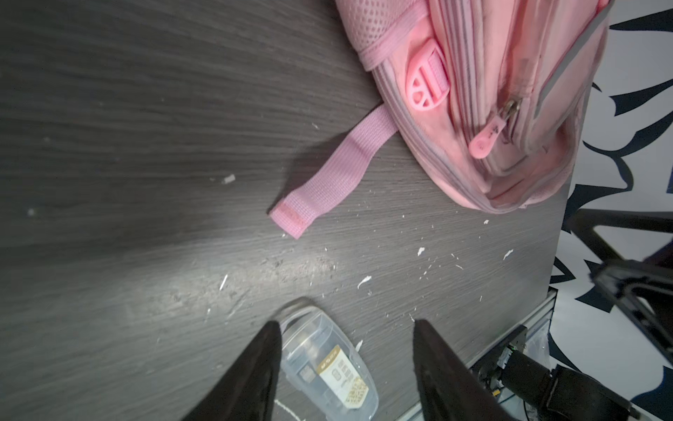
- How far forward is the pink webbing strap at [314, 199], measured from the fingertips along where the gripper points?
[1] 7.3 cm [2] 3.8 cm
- 1
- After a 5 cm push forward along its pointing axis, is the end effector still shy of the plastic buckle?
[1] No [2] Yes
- 2
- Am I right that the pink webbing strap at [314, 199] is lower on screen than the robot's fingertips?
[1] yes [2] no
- 2
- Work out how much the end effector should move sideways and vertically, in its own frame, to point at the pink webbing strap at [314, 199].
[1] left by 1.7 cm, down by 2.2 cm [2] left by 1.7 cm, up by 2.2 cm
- 2
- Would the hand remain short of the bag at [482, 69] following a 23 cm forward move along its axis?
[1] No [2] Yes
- 1
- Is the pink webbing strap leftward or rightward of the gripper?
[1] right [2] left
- 2
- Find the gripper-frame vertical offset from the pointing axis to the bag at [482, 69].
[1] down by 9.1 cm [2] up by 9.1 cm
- 2
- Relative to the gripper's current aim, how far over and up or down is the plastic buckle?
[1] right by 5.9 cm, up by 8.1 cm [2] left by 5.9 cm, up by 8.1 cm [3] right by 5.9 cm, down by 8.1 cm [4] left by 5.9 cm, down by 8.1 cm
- 1
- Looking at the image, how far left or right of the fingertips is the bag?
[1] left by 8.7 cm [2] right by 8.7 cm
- 2
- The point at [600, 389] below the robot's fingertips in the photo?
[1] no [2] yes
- 2
